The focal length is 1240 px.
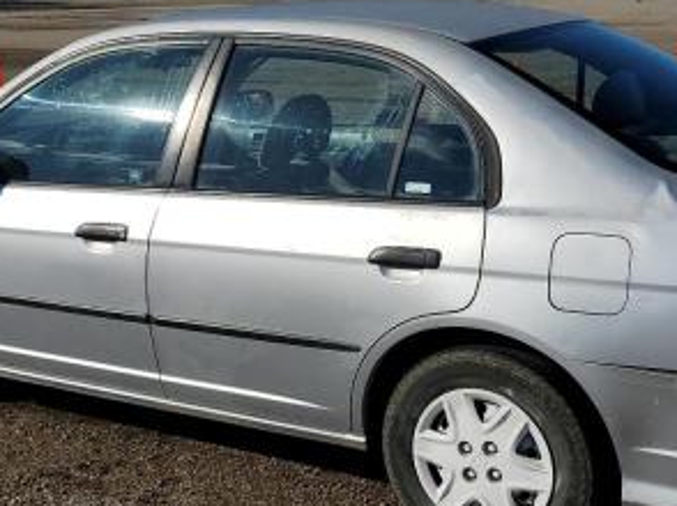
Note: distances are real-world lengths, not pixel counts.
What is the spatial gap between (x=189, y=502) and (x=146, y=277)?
79cm

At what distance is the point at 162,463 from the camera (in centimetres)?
460

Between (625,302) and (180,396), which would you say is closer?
(625,302)

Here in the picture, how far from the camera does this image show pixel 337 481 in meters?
4.41

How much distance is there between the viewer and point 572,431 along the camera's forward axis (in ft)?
11.4

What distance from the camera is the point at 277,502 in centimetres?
425

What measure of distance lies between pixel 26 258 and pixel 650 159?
2238 millimetres

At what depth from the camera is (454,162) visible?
146 inches

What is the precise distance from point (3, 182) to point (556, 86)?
208cm

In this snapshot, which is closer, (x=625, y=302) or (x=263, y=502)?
(x=625, y=302)

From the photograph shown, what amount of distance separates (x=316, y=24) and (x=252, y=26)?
0.25 m

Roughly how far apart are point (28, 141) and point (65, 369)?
855mm

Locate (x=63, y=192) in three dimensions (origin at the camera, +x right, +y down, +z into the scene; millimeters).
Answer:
(-976, -216, 4437)

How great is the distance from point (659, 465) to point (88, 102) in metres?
2.40

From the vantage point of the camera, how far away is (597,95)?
3.86 metres

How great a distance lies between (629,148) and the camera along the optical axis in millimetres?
3560

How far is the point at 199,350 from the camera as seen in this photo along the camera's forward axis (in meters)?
4.16

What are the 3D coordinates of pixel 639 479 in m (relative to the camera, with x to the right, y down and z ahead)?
(0.85, 0.64, 3.46)

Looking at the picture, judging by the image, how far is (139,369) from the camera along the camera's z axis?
434 cm

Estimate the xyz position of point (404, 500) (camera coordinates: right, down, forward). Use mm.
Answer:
(205, 772, 3848)
